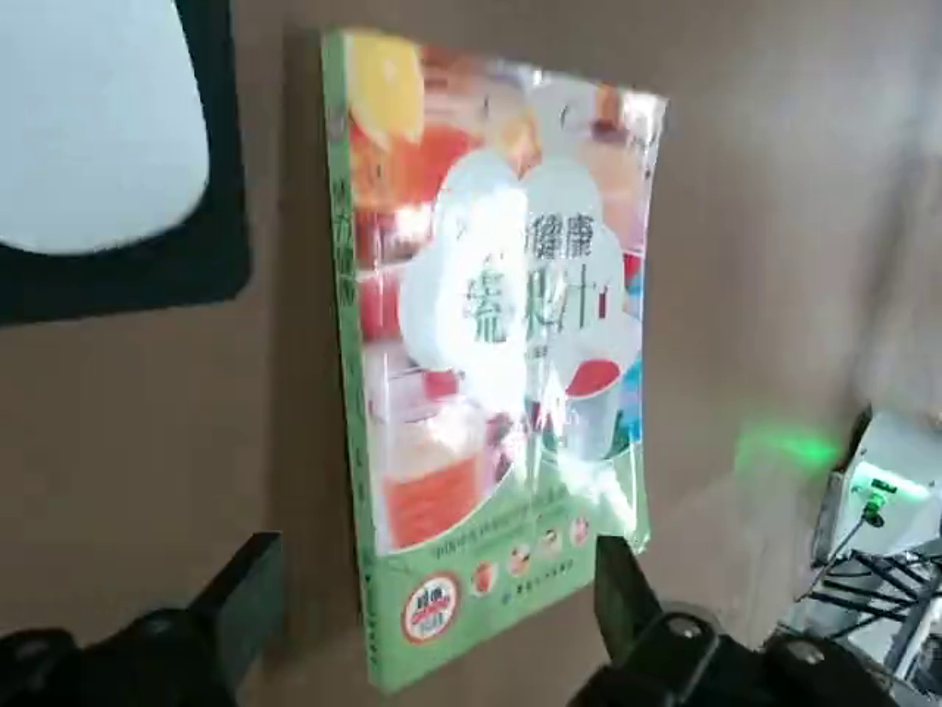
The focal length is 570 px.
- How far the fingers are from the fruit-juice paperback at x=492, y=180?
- About 14 centimetres straight-line.
